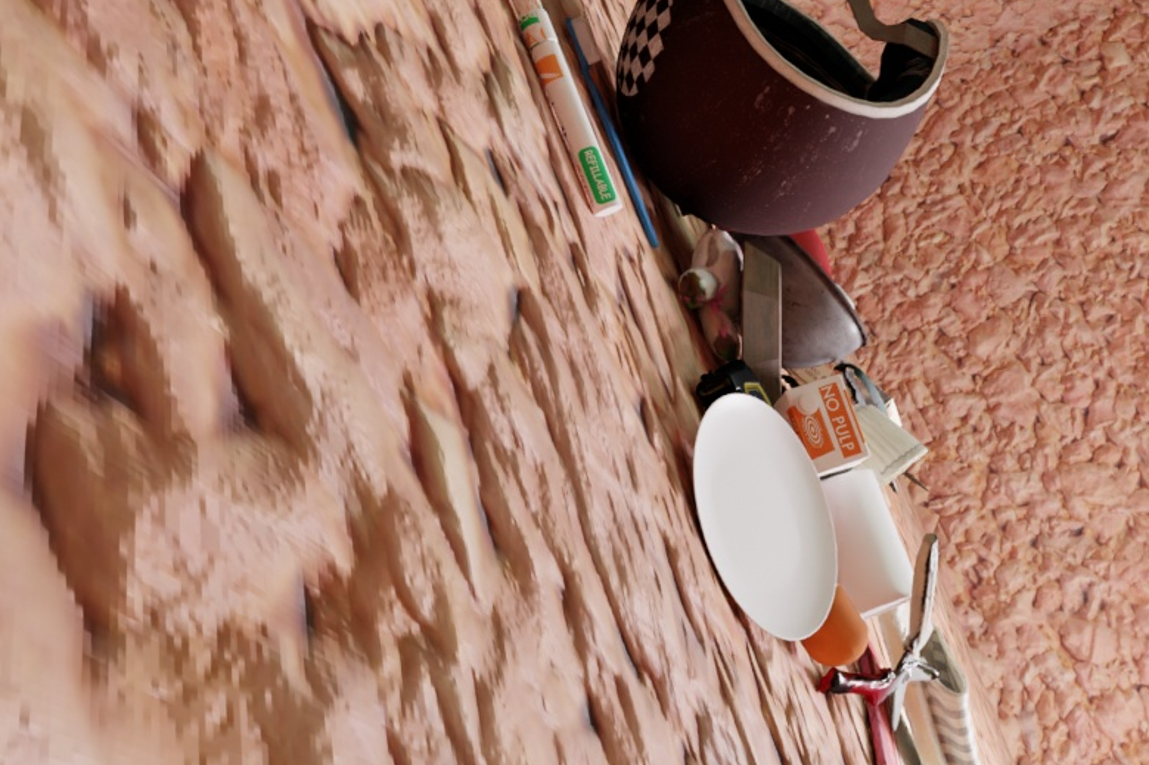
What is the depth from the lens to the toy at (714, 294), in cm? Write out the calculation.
Edge pixels: (718, 229), (716, 360)
Real size across the line of sight ≈ 9.4 cm
Size in the image = √((718 − 716)² + (360 − 229)²) = 131 px
Focal length ≈ 1350 px
Distance from the camera = focal length × real size ÷ size in the image = 1350 × 9.4 ÷ 131 = 96.9 cm
